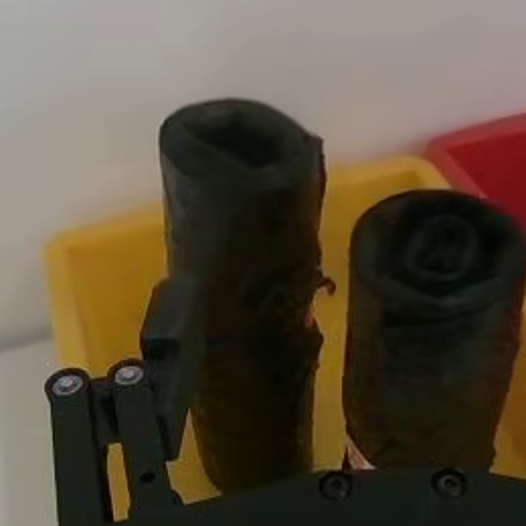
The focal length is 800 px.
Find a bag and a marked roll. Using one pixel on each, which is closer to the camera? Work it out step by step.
Bag: at (429, 340), depth ~ 18.3 cm
Marked roll: at (239, 302), depth ~ 24.7 cm
Comparison: 18.3 < 24.7
Closer: bag
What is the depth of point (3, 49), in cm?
29.4
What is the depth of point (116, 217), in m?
0.361
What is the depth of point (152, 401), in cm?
14.9
